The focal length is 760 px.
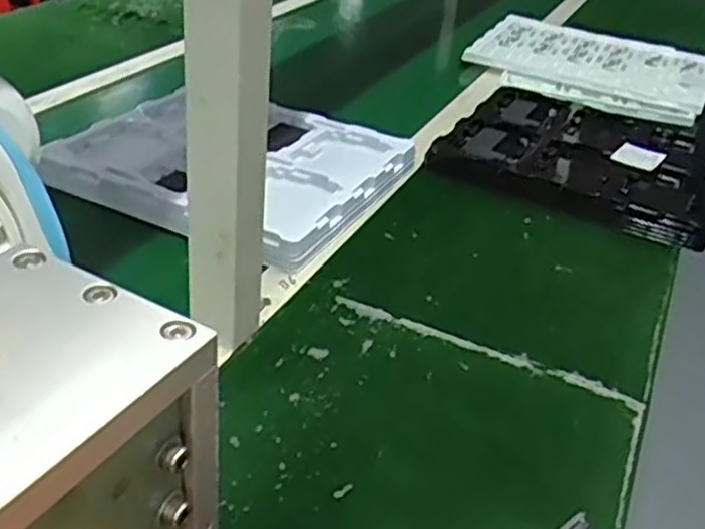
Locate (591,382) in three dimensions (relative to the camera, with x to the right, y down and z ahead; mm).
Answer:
(185, 92, 593)

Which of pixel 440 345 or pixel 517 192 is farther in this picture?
pixel 517 192

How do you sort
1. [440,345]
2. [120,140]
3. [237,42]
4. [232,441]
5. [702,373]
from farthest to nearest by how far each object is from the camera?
[702,373], [120,140], [440,345], [232,441], [237,42]

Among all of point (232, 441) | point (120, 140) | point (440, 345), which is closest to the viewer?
point (232, 441)

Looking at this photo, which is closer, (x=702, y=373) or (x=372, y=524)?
(x=372, y=524)

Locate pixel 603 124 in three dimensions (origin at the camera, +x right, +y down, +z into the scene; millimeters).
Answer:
(333, -186, 1017)

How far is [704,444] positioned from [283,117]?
691 mm

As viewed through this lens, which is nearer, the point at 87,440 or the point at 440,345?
the point at 87,440

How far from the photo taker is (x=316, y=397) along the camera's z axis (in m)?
0.551

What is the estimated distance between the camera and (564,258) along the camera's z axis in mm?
779

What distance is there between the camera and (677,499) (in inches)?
42.81

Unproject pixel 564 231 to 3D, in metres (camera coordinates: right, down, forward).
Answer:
(0.222, -0.034, 0.803)

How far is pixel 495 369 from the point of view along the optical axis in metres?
0.596

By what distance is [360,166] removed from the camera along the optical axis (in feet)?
2.667

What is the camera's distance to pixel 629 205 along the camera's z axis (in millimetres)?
816

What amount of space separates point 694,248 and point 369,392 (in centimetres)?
43.4

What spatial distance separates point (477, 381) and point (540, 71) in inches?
28.14

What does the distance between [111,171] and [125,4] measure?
634 millimetres

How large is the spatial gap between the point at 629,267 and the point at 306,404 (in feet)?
1.356

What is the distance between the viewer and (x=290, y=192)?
0.751m

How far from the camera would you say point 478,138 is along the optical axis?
0.915 metres

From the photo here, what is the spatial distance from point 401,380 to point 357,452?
7.8 centimetres

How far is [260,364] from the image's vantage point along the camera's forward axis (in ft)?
1.882
